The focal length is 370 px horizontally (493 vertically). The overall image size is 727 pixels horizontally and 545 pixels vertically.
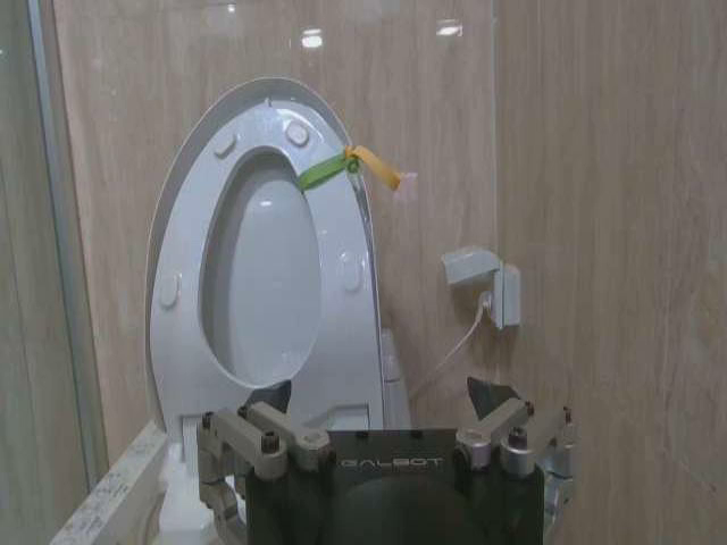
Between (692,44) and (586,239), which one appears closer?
(692,44)

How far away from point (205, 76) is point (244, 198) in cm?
40.4

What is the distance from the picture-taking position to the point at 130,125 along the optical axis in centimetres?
91.6

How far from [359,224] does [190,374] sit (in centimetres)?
32.8

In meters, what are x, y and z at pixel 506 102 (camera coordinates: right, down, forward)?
(0.318, -0.292, 0.816)

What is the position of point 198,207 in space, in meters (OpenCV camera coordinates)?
(-0.280, -0.087, 0.614)

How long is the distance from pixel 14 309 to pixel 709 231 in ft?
3.992

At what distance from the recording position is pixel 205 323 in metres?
0.591

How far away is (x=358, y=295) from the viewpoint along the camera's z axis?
0.562 metres

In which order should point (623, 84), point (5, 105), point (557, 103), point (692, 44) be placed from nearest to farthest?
point (692, 44) → point (623, 84) → point (557, 103) → point (5, 105)

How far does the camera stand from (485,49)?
2.868 ft

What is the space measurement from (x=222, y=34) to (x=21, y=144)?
0.505m

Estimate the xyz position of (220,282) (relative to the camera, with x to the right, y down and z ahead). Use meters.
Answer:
(-0.248, 0.008, 0.631)

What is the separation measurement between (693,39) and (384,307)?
69.1 centimetres

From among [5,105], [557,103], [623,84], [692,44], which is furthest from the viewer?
[5,105]

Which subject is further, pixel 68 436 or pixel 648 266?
pixel 68 436

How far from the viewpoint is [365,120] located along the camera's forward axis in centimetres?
90.0

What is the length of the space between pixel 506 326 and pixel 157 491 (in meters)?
0.766

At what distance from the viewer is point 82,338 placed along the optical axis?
37.53 inches

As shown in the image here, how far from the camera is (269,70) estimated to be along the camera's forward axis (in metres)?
0.891

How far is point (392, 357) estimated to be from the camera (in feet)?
2.489

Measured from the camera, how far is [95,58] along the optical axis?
0.903 metres

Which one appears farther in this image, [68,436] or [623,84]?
[68,436]
